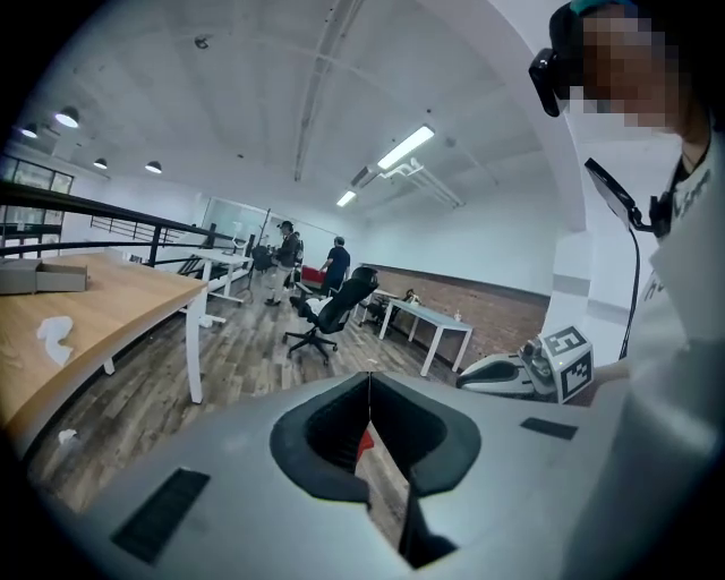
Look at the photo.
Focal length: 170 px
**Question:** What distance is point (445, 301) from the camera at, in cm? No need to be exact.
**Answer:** 285

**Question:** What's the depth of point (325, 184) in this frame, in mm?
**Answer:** 4773

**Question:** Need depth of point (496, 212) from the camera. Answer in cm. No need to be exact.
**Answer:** 215

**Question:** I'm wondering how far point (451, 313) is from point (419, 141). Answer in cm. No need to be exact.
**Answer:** 261

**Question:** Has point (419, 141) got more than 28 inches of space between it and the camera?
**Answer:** Yes.

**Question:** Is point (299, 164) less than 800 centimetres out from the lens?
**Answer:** Yes.

